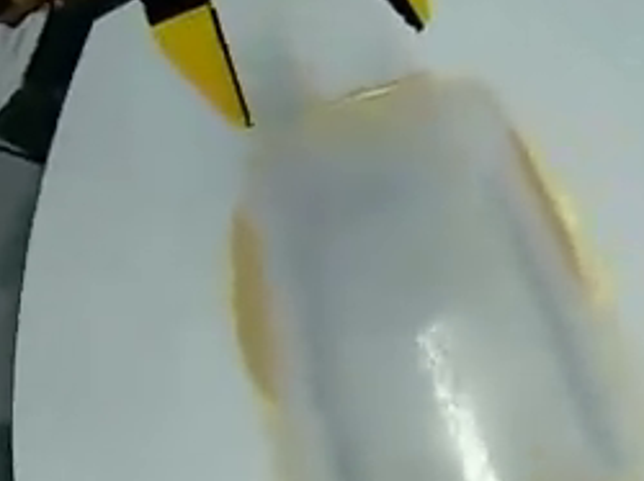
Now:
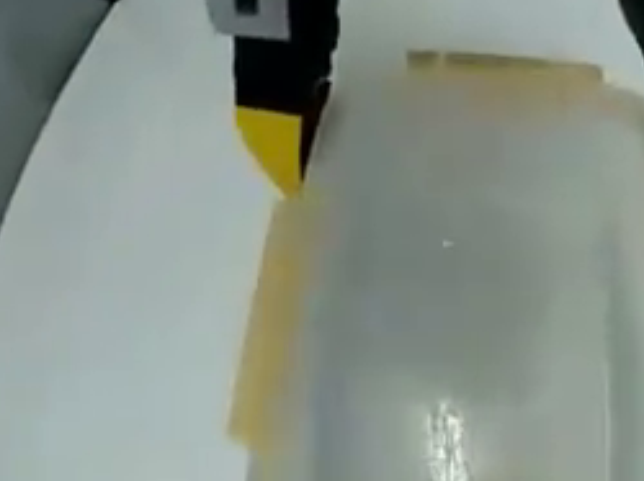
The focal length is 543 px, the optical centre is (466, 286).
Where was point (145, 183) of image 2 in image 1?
[125, 284]
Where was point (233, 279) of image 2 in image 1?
[219, 326]
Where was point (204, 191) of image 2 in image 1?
[175, 271]
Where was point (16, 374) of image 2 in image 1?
[65, 471]
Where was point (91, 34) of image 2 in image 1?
[35, 189]
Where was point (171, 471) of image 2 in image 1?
out of view
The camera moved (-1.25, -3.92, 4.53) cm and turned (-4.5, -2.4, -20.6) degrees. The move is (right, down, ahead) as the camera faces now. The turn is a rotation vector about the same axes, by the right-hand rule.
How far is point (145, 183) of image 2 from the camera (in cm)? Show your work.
In image 1: (125, 284)
Lens distortion: too large to triangulate
Estimated depth ≈ 22.9 cm
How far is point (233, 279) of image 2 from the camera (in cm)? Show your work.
In image 1: (219, 326)
Lens distortion: too large to triangulate
Estimated depth ≈ 20.9 cm
